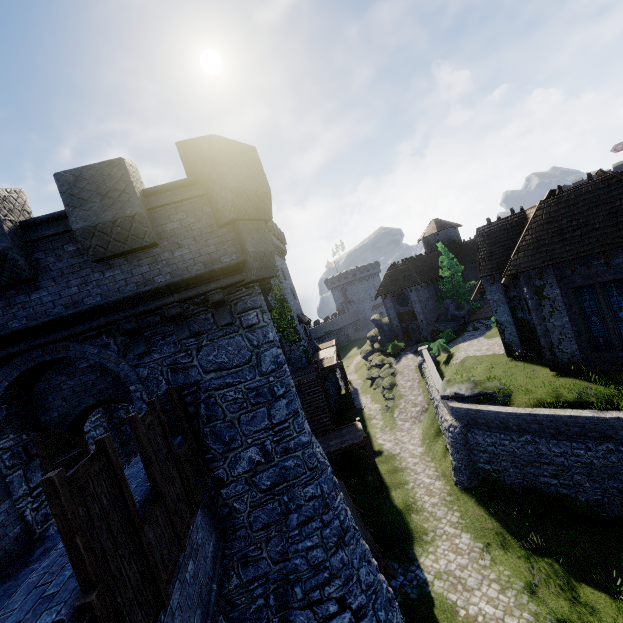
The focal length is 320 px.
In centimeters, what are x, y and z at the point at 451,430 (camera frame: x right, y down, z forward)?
(777, 661, 1771)

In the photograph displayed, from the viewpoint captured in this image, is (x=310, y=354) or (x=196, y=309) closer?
(x=196, y=309)

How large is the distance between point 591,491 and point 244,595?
553 inches

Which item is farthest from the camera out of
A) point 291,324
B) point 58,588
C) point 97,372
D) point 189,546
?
point 291,324

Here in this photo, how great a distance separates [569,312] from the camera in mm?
16332

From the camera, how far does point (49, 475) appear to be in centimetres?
287

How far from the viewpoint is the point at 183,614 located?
469 centimetres

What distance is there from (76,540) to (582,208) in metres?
21.1

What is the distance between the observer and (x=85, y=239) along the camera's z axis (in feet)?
21.3

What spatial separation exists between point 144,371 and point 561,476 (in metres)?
16.9

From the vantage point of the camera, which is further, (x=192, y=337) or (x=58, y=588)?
(x=192, y=337)

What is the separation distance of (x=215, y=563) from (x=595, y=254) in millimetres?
19155

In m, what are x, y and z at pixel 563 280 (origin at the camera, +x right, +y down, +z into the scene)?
(12.70, -1.55, 16.16)

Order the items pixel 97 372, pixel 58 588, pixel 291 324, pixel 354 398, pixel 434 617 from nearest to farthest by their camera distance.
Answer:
pixel 58 588 → pixel 97 372 → pixel 434 617 → pixel 291 324 → pixel 354 398

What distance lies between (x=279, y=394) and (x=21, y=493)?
596cm

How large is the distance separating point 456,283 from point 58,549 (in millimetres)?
40668

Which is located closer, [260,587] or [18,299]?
[18,299]

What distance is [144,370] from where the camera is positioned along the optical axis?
741 cm

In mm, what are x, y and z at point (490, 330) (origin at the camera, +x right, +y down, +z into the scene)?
(17028, 1828, 30449)

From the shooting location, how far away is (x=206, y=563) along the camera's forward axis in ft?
20.1

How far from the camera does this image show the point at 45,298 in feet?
22.0

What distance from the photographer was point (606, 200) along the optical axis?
14.9 metres

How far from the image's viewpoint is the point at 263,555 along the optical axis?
25.3 ft
